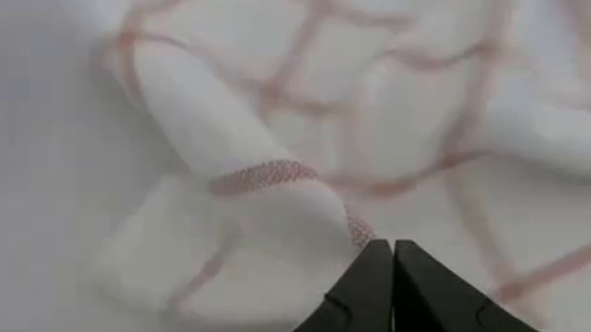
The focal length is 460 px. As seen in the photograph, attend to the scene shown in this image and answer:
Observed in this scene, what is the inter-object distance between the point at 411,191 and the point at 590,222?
0.072 m

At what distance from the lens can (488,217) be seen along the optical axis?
17.4 centimetres

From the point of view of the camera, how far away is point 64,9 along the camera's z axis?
24.6 centimetres

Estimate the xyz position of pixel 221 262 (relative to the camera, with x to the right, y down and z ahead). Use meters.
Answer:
(-0.028, 0.037, 0.182)

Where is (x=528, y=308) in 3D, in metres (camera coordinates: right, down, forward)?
(0.087, 0.053, 0.162)

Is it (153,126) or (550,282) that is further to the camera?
(153,126)

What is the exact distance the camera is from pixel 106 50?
0.728 feet

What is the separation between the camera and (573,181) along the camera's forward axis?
0.572 ft

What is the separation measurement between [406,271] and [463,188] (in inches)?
4.20

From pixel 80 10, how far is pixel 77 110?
5.9 centimetres

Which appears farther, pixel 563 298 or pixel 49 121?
pixel 49 121

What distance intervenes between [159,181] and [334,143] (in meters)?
0.075

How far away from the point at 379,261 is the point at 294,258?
90 mm

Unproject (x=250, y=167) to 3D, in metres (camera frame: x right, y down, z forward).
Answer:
(-0.016, 0.001, 0.174)

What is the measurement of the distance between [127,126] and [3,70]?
6.9 centimetres

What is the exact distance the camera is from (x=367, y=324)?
6.4 centimetres

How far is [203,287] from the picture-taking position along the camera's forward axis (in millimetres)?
179

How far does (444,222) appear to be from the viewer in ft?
0.579

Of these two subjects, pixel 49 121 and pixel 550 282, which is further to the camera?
pixel 49 121

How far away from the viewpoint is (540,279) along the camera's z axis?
0.165 metres

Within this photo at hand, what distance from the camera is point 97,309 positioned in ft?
0.599
